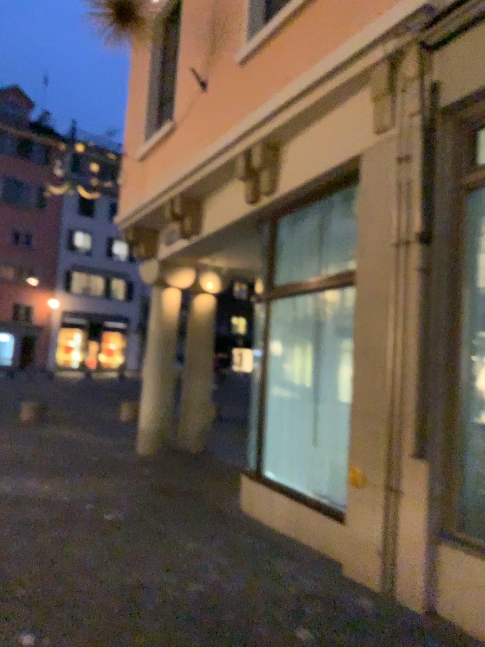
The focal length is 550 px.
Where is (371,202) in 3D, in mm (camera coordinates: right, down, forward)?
(869, -765, 3660)

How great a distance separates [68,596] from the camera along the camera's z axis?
3.02 m

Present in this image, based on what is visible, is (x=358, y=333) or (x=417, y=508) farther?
(x=358, y=333)

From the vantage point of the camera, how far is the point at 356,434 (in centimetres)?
356

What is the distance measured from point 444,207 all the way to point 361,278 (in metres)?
0.71

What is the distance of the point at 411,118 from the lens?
336cm

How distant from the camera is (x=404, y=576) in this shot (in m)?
3.12

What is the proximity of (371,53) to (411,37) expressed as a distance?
374mm

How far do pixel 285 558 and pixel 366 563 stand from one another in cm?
66

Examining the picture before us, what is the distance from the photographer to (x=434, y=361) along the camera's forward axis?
10.3 ft

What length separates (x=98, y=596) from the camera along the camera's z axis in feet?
9.92

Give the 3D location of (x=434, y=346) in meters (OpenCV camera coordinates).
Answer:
(1.11, 0.17, 3.14)

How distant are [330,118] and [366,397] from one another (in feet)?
7.11

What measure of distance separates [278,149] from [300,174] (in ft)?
1.51

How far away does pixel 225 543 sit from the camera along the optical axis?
13.3 ft

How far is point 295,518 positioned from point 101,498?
185 centimetres

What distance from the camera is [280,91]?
4484 mm

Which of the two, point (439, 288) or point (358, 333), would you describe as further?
point (358, 333)

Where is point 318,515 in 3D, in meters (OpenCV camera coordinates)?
(0.56, 1.46, 4.01)

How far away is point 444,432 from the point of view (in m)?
3.17
